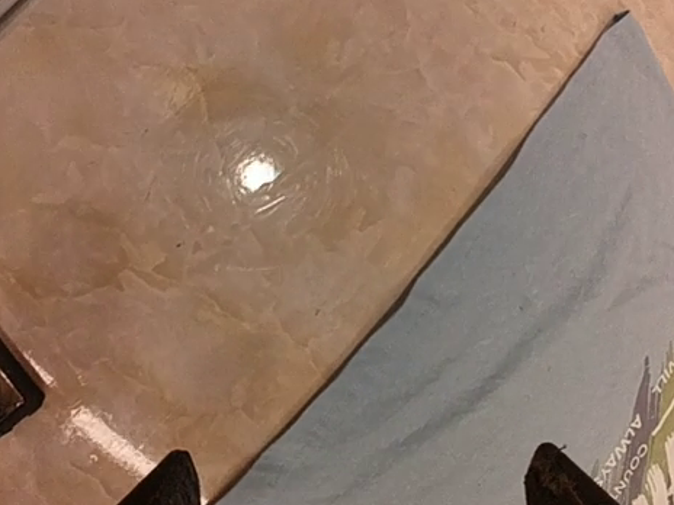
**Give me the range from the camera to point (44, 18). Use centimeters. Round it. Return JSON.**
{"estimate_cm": 20}

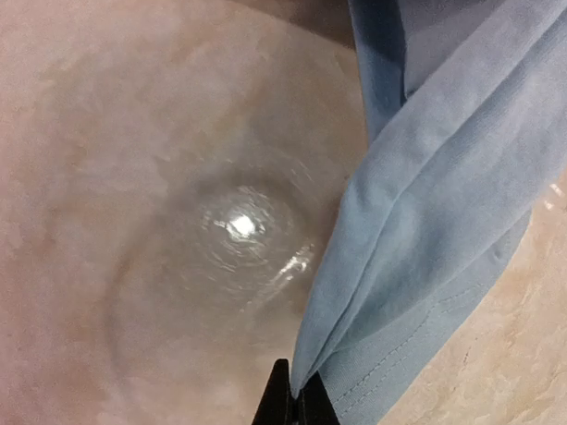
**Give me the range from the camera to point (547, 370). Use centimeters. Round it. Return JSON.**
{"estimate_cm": 13}

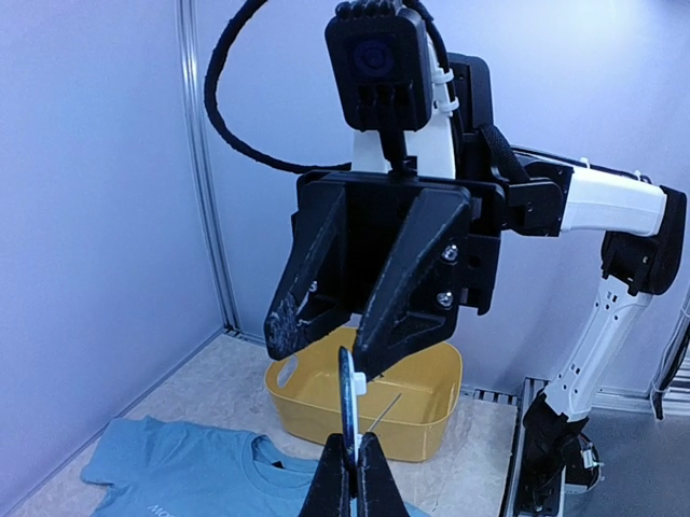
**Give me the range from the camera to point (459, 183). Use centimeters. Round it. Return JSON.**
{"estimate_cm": 16}

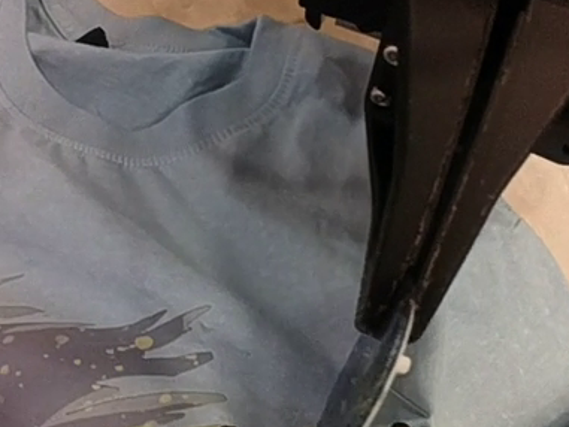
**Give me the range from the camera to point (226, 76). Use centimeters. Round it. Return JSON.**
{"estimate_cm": 23}

